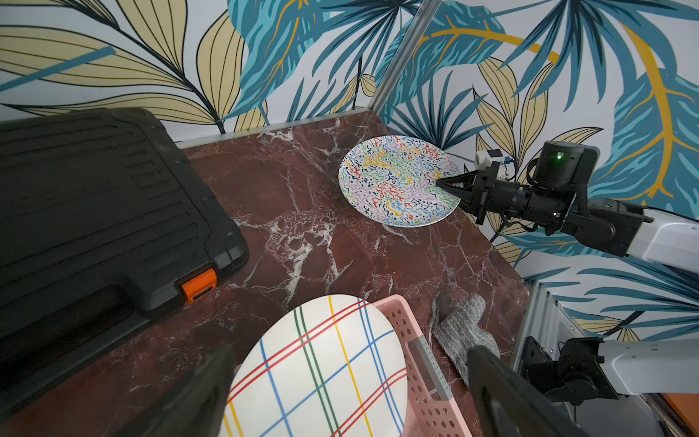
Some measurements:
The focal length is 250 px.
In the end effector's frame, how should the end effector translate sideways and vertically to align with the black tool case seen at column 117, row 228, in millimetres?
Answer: It's 257 mm to the left and 45 mm down.
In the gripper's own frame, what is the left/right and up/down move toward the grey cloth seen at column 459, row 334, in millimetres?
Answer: The in-plane displacement from the gripper axis to the grey cloth seen at column 459, row 334 amounts to 202 mm to the right and 291 mm down.
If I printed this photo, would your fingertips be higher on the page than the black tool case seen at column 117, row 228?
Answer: Nope.
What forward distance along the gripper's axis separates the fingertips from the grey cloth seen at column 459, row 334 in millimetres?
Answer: Looks like 245 mm.
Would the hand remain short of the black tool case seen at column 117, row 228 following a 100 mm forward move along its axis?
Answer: yep
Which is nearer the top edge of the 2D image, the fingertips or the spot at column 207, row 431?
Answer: The fingertips are closer to the top edge than the spot at column 207, row 431.
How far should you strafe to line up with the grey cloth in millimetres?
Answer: Best guess: 202 mm to the right.
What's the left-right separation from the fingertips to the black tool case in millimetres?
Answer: Looks like 257 mm to the left.
